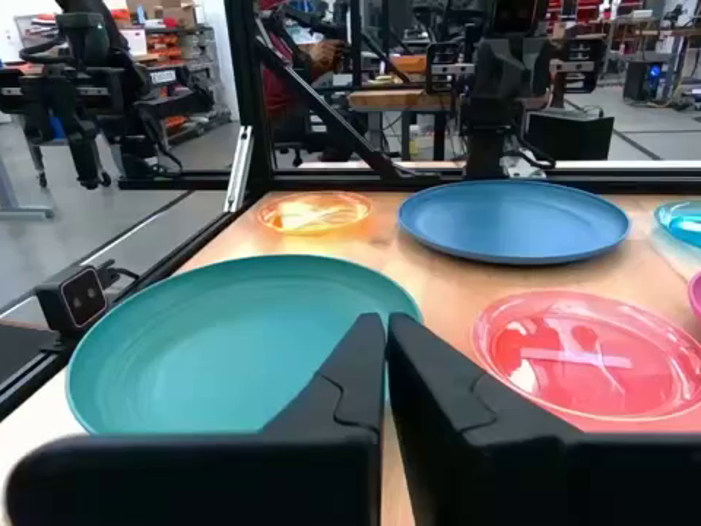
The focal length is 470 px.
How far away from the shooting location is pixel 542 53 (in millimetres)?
489

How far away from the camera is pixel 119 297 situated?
0.466 meters

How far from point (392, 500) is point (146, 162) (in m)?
0.727

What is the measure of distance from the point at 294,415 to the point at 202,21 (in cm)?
553.0

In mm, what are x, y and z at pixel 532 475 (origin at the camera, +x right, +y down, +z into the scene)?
(16, 19, 42)

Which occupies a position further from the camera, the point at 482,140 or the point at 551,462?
the point at 482,140

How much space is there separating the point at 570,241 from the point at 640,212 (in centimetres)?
16.2

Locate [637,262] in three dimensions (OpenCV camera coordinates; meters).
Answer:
(0.293, -0.001, 0.495)

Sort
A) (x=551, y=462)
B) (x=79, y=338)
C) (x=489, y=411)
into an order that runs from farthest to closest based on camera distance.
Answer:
(x=79, y=338) > (x=489, y=411) > (x=551, y=462)

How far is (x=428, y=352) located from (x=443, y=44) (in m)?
0.533

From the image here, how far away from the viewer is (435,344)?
8.8 cm

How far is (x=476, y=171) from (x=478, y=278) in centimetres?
29.2

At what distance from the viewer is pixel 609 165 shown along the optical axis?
75.3 cm

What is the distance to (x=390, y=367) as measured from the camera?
0.093 m

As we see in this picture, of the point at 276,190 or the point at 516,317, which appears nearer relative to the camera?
the point at 516,317

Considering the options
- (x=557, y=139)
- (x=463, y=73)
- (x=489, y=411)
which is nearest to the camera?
(x=489, y=411)

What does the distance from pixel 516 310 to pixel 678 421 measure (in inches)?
5.79

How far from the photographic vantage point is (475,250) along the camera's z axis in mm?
523

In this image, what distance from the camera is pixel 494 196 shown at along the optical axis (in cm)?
67.3

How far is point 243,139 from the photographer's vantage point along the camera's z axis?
2.491 feet

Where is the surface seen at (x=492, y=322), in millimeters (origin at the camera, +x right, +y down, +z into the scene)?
(121, 51, 411)

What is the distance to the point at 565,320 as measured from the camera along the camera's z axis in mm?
406

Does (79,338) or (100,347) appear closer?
(100,347)
